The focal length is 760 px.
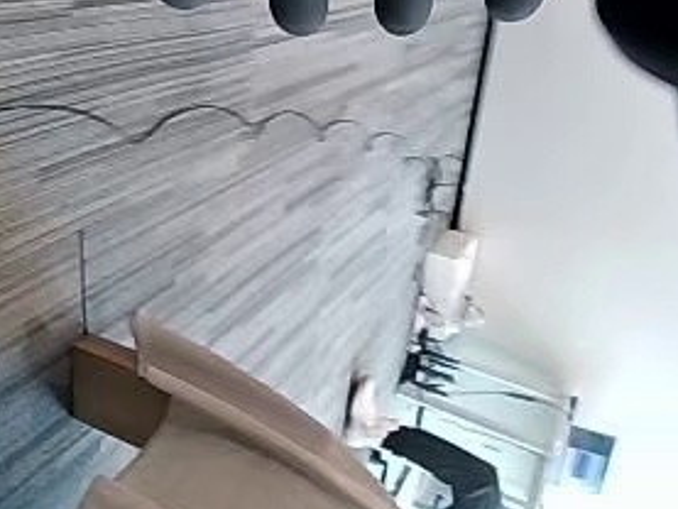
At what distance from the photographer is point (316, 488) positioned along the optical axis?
0.88 m

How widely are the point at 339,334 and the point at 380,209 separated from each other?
1.111ft

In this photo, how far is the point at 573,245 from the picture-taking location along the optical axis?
2.44 metres

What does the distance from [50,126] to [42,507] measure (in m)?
0.54

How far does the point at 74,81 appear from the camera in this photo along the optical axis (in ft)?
3.11

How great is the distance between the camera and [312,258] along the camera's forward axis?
1700 mm

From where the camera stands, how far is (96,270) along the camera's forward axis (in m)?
1.09

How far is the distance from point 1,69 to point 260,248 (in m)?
0.69

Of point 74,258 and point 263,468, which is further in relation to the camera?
point 74,258

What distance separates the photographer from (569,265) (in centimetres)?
248.0

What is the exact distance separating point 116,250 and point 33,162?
8.33 inches

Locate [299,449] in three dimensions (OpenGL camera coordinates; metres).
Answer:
(-0.043, -0.222, -0.911)

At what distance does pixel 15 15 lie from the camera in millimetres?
849

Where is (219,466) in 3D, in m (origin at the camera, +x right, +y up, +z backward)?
(-0.130, -0.231, -0.885)

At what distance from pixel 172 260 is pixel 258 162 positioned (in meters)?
0.26

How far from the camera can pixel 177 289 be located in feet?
4.17

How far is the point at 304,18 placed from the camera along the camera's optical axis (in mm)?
180

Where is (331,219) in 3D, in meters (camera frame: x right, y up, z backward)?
(-0.015, 0.083, -1.736)

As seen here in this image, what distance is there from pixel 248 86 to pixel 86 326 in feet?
1.51
